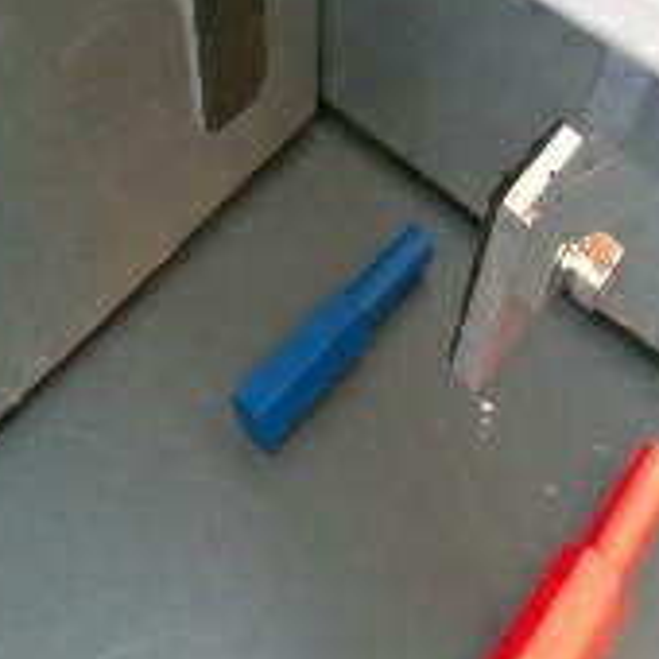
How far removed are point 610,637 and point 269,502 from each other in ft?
0.398

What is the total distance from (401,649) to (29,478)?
0.147 metres

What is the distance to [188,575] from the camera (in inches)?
8.36

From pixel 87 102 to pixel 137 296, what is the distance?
0.214 feet

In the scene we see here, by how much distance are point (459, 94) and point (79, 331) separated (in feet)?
0.614

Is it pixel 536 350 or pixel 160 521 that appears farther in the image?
pixel 536 350

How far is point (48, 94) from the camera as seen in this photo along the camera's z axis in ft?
0.785

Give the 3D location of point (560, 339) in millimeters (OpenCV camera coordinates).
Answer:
(97, 3, 261)

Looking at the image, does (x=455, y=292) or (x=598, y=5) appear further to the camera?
(x=455, y=292)

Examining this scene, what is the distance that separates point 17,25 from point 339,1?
0.155 m

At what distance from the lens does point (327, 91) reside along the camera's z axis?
31.9cm

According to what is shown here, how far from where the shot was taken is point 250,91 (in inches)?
6.82

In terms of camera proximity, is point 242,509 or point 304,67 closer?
point 242,509

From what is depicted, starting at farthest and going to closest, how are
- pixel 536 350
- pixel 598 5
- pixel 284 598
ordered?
pixel 536 350 → pixel 284 598 → pixel 598 5

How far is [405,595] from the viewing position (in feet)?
0.690

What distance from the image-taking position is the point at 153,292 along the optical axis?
0.889 feet

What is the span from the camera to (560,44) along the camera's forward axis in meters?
0.262

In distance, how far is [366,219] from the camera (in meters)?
0.292

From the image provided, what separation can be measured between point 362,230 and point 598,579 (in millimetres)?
150

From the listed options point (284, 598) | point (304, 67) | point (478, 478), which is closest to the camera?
point (284, 598)

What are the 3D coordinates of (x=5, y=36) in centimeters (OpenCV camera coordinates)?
(-12.6, -8.6, 22.9)

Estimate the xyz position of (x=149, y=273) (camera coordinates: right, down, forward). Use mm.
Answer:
(-80, -19, 266)

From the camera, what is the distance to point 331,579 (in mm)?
213
